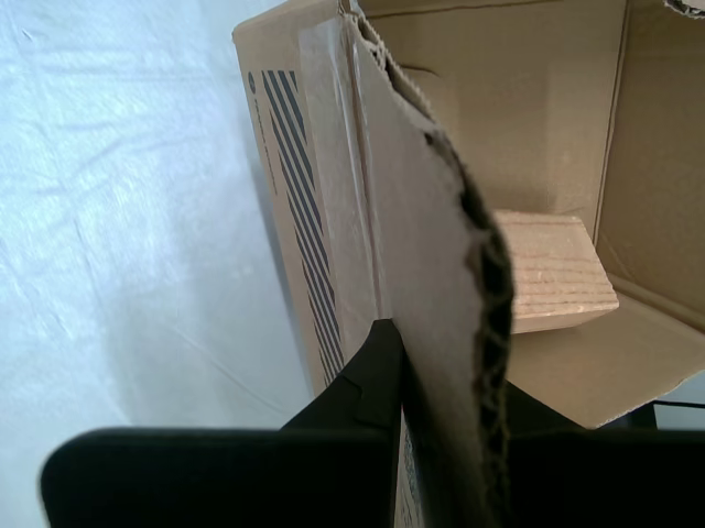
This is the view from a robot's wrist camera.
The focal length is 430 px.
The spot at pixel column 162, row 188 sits 28.1 centimetres from the camera.
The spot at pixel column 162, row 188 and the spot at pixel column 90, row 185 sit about 4.0 centimetres from each other.
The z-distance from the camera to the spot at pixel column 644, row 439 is 3.4 centimetres.
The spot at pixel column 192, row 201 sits 29.0 centimetres from the camera.
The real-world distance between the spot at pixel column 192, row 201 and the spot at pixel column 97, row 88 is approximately 8.4 centimetres.
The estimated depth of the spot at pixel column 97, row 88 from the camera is 25.5 centimetres.
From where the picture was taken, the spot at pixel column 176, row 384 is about 29.0 centimetres away.
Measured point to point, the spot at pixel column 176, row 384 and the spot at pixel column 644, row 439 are 30.1 centimetres apart.
